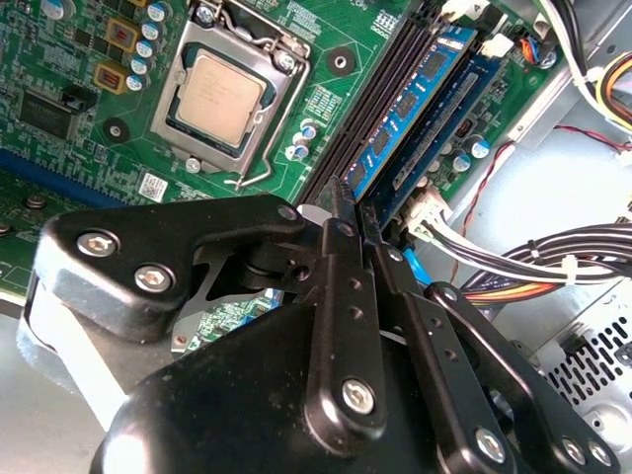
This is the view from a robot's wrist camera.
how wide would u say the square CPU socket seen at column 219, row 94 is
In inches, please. 1.2 in
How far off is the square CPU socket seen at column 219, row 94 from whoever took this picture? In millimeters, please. 163 mm
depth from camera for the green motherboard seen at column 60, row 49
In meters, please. 0.158 m
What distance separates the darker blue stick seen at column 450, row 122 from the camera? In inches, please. 5.8 in
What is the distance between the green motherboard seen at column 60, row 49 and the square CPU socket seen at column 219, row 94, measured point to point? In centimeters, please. 6.6 cm
